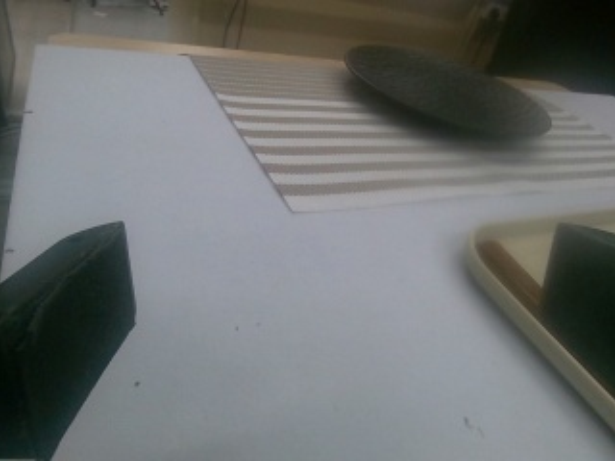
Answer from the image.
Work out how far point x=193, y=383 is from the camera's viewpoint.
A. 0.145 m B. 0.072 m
A. 0.145 m
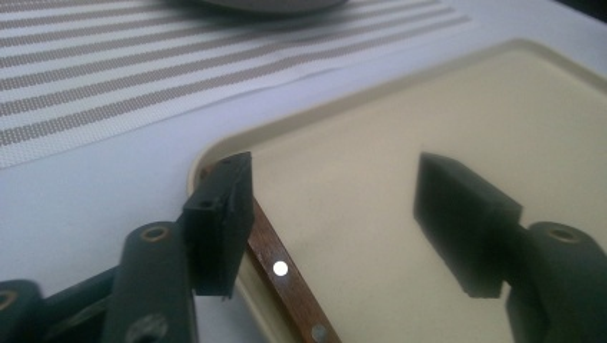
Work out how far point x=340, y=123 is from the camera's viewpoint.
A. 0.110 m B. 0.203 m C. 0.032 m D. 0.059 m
B. 0.203 m
